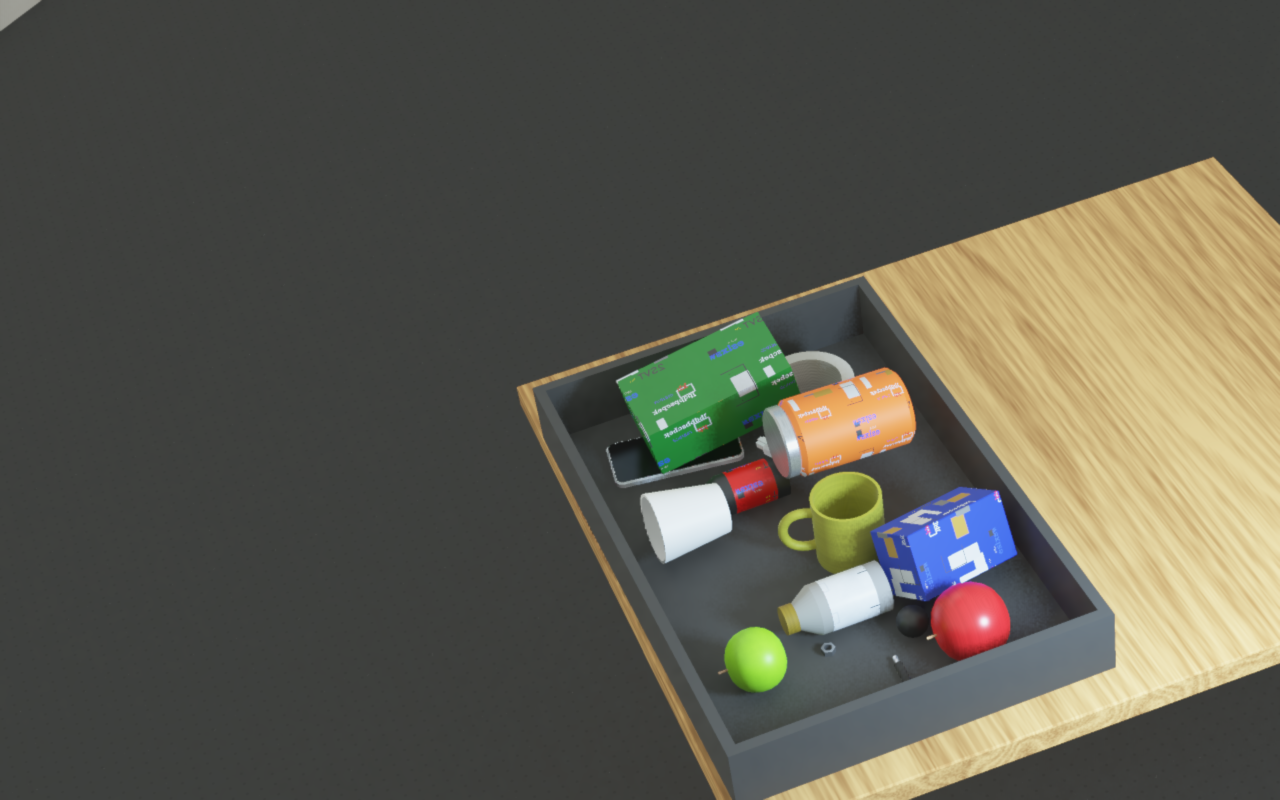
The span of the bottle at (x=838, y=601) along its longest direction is 0.12 metres.
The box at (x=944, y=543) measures 0.09 metres across.
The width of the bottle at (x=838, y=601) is 0.05 metres.
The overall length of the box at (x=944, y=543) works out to 0.13 metres.
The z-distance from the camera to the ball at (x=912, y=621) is 2.53 metres.
